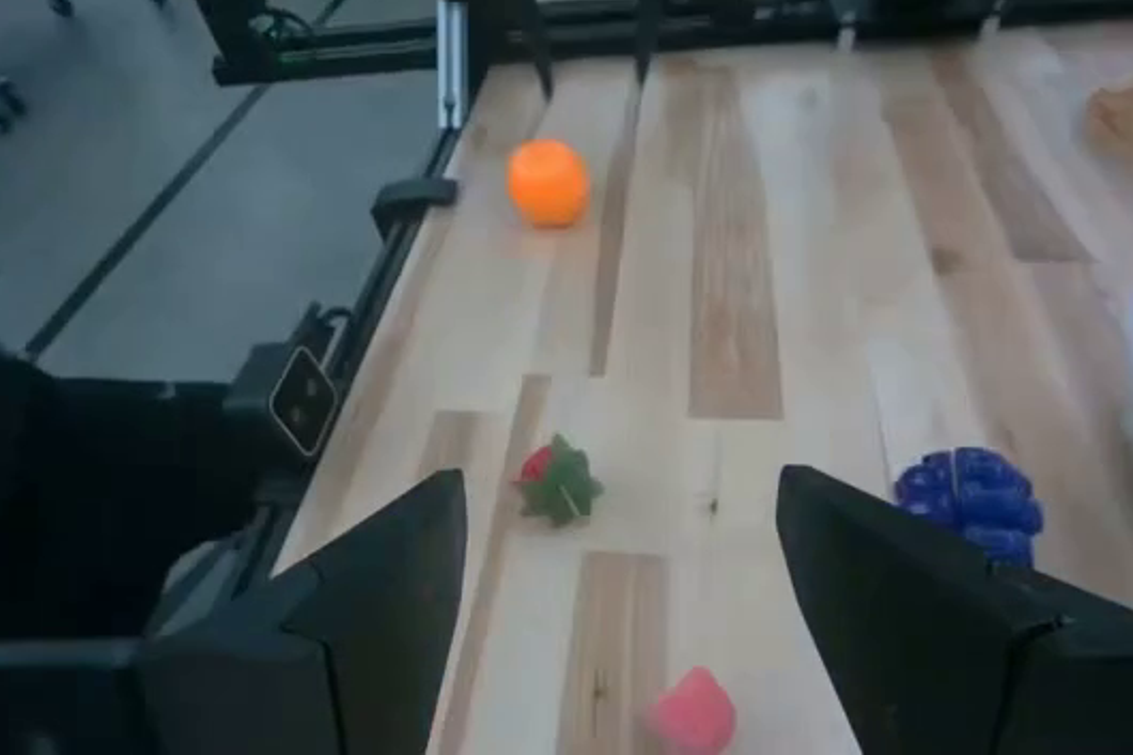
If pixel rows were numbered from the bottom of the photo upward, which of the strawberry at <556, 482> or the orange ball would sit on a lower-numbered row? the strawberry
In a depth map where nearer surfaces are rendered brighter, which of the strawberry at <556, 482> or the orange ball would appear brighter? the strawberry
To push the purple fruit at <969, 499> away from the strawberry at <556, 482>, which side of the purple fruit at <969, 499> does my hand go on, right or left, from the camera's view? left
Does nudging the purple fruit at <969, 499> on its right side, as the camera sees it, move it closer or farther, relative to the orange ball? closer
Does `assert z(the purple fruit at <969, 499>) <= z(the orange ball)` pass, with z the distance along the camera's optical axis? yes
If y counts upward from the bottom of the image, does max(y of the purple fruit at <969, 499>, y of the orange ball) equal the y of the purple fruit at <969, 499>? no
